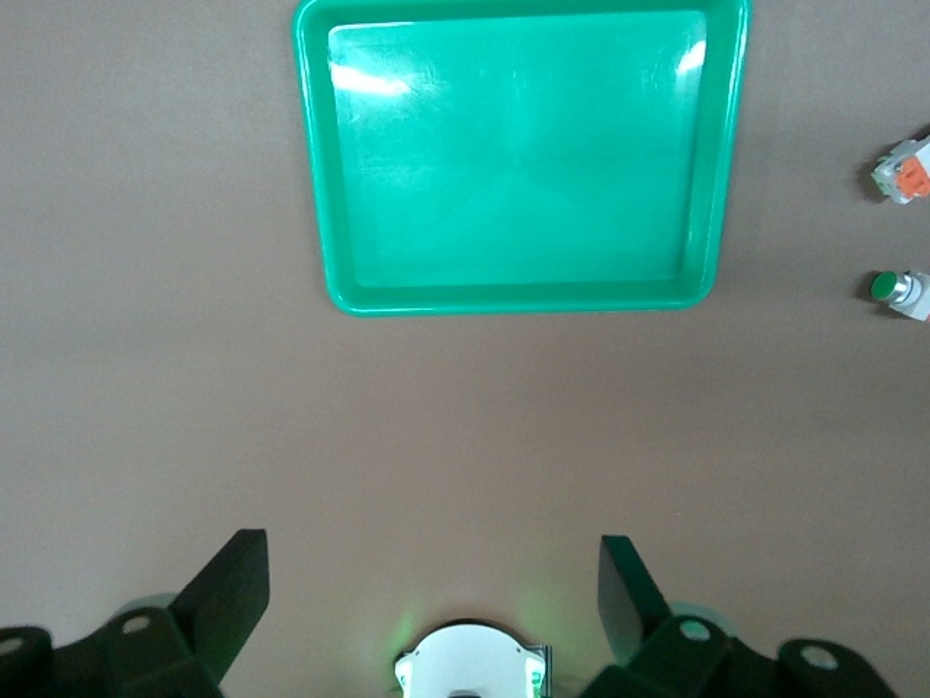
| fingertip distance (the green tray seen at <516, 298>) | 36.1 centimeters |
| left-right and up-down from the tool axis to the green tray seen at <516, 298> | 5.2 centimeters right; 8.2 centimeters up |
